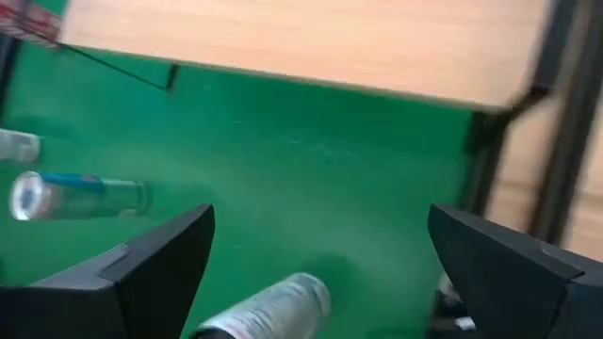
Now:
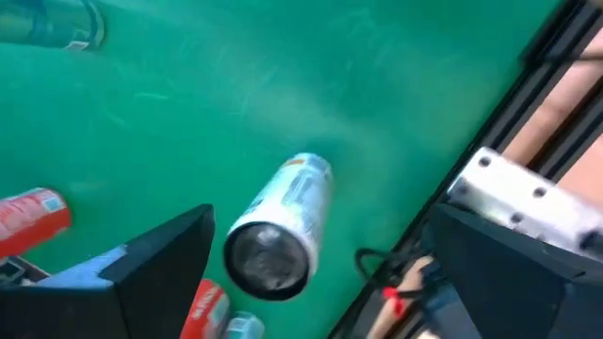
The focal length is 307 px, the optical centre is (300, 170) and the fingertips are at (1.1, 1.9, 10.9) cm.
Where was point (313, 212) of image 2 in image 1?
[276, 325]
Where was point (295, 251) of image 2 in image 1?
out of view
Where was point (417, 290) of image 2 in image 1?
out of view
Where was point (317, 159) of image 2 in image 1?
[309, 277]
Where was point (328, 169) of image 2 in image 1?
[318, 287]
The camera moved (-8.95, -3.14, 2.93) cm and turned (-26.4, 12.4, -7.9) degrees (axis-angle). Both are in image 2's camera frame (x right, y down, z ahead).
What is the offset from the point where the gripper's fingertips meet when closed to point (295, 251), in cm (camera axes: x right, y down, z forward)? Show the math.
Same point in image 1: out of view, so can't triangulate
Estimated depth ≈ 17.8 cm
Right of the camera = (x − centre x) × depth ÷ focal length = (295 − 300) × 17.8 ÷ 307 = -0.3 cm
Down from the camera = (y − centre y) × depth ÷ focal length = (251 − 170) × 17.8 ÷ 307 = 4.7 cm
Offset = (right, down, depth) − fingertips = (-0.3, 4.7, 17.8) − (1.1, 1.9, 10.9) = (-1.4, 2.8, 6.9) cm
Would the fingertips close on that exact spot? no
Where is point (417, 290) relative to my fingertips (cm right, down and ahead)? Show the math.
Same point in image 1: out of view, so can't triangulate
Estimated depth ≈ 31.8 cm
Right of the camera ≈ 12.3 cm
Down from the camera ≈ 12.6 cm
Offset = (right, down, depth) − fingertips = (12.3, 12.6, 31.8) − (1.1, 1.9, 10.9) = (11.2, 10.7, 20.9) cm
Would the fingertips close on that exact spot? no
